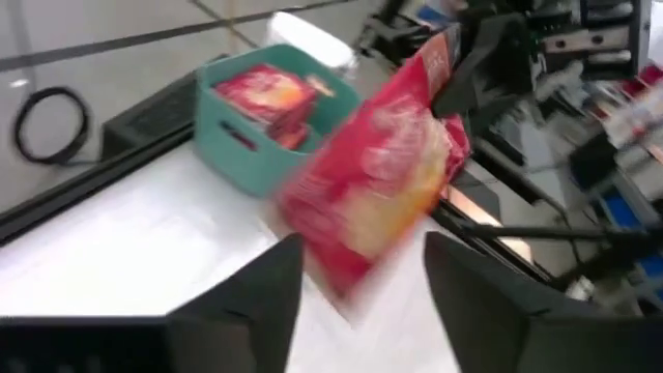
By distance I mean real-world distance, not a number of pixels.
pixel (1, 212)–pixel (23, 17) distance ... 1.92 m
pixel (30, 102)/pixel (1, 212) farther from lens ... Pixel (30, 102)
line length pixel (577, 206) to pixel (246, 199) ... 3.71 m
